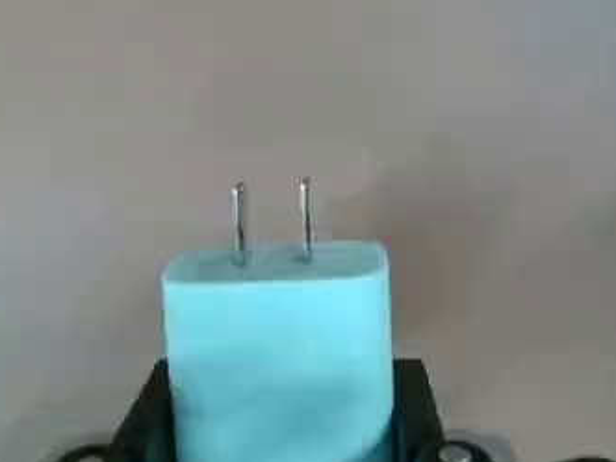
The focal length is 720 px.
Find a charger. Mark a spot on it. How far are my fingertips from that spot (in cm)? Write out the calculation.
Where the fingertips would meet: at (295, 386), depth ~ 15.6 cm
Charger: at (281, 346), depth ~ 12.5 cm
Ahead = object depth - fingertip depth = 12.5 - 15.6 = -3.1 cm
Right of the fingertips ~ -0.1 cm
Down from the fingertips ~ -1.8 cm
Straight-line distance = sqrt(ahead**2 + right**2 + down**2) = sqrt((-3.1)**2 + (-0.1)**2 + (-1.8)**2) = 3.6 cm
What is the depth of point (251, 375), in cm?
12.6
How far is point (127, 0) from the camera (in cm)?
20.6
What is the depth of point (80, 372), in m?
0.205
